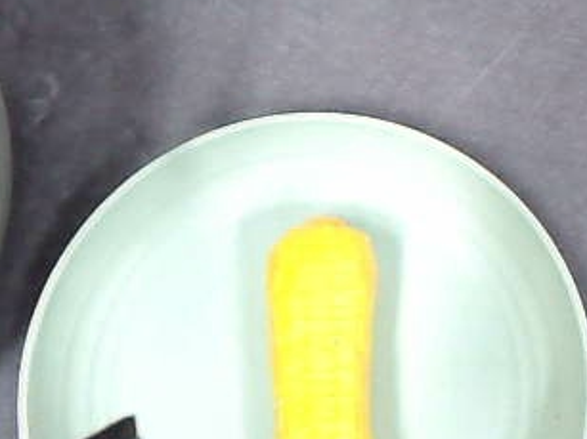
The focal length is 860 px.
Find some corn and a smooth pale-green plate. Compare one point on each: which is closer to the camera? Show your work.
Corn: pixel (324, 415), depth: about 28.6 cm
Smooth pale-green plate: pixel (500, 296), depth: about 32.9 cm
Depths: 28.6 < 32.9
Closer to the camera: corn
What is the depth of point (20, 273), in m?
0.343
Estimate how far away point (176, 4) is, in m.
0.375
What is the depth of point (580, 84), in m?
0.362
